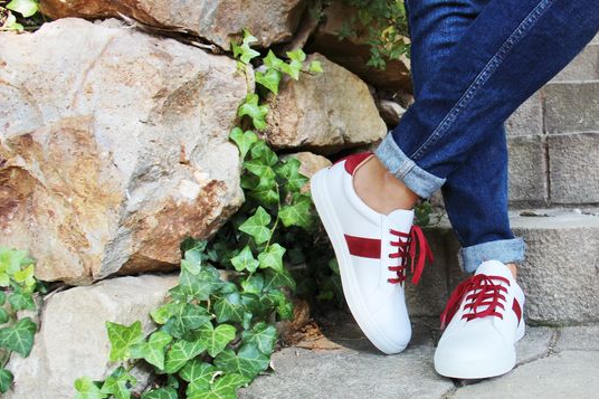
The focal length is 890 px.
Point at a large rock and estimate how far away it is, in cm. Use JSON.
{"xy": [323, 112], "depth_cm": 134.3}
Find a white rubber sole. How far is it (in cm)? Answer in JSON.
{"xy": [346, 266], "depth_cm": 120.1}
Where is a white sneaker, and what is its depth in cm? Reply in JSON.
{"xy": [370, 254], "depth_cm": 118.8}
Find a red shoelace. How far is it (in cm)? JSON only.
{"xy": [477, 298], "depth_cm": 116.6}
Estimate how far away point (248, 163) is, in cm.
120.6
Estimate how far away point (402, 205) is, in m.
1.168
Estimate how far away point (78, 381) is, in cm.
103.9
